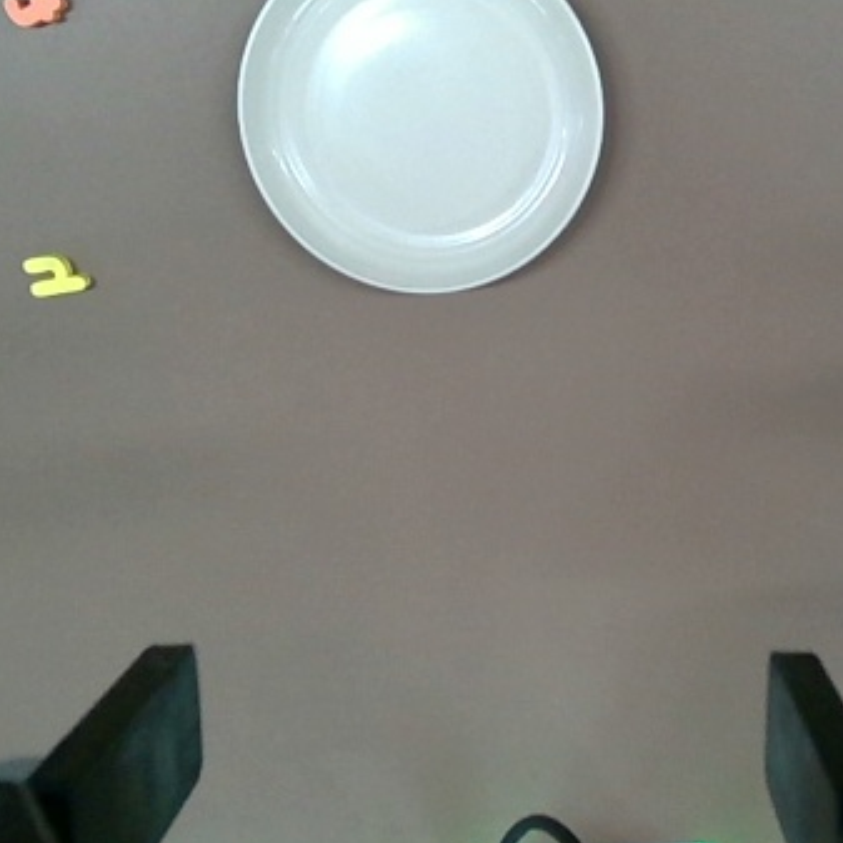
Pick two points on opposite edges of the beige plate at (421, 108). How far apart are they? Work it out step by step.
Actual size ≈ 20.0 cm
Edges: (238, 108), (604, 108)
Size in pixels = 604 − 238 = 366 px
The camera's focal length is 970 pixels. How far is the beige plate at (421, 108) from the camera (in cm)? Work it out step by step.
Depth = focal length × actual size ÷ size in pixels = 970 × 20.0 ÷ 366 = 53.0 cm
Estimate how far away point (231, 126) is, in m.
0.555
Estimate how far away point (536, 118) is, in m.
0.546
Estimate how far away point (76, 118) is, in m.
0.554
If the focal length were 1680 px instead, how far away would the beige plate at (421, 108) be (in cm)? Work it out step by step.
Depth = focal length × actual size ÷ size in pixels = 1680 × 20.0 ÷ 366 = 91.8 cm
